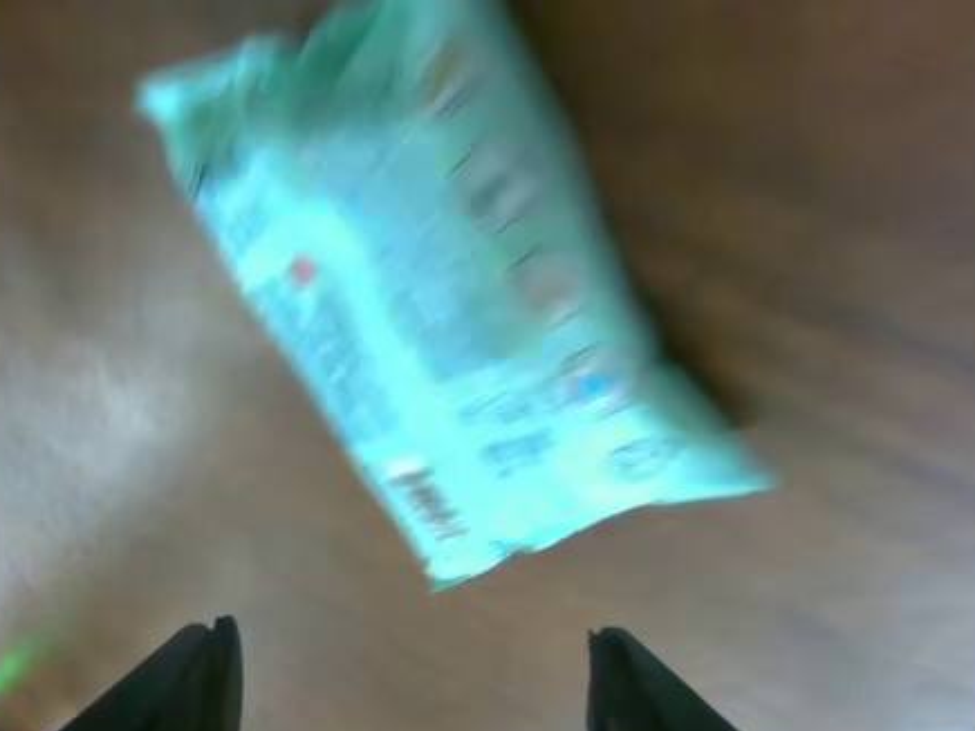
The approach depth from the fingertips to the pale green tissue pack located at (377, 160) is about 7.1 centimetres.
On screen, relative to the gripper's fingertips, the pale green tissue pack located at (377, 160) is higher.
